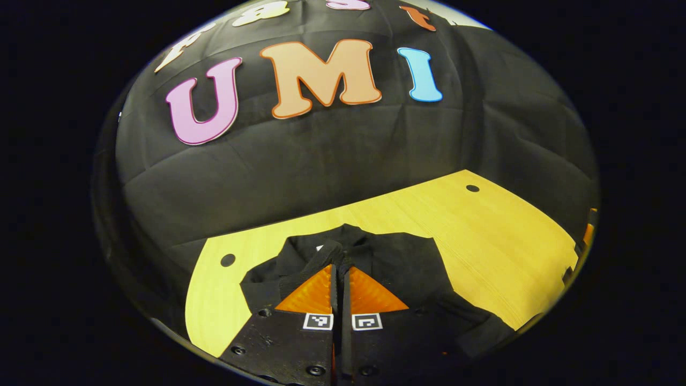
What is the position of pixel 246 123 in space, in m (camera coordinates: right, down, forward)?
(-0.270, -0.225, 0.378)

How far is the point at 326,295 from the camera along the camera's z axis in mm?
88

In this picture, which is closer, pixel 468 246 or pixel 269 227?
pixel 468 246

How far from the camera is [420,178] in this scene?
611mm

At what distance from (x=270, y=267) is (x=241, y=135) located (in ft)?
1.301

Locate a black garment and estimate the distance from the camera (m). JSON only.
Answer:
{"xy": [407, 262], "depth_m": 0.278}

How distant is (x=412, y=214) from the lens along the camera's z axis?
0.441m

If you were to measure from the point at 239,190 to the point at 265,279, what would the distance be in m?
0.320

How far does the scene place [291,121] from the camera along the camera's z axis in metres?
0.412

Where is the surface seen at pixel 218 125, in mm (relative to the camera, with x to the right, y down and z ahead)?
(-359, -227, 353)

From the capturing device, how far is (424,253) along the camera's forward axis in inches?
11.38

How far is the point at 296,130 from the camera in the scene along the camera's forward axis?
0.428m

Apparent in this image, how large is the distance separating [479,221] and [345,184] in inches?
17.09

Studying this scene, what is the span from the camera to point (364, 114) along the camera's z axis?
445 mm

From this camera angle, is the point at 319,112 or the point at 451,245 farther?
the point at 319,112

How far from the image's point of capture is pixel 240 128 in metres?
0.381

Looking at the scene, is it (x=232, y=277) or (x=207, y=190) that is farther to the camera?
(x=207, y=190)

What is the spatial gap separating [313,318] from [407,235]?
13.02 inches
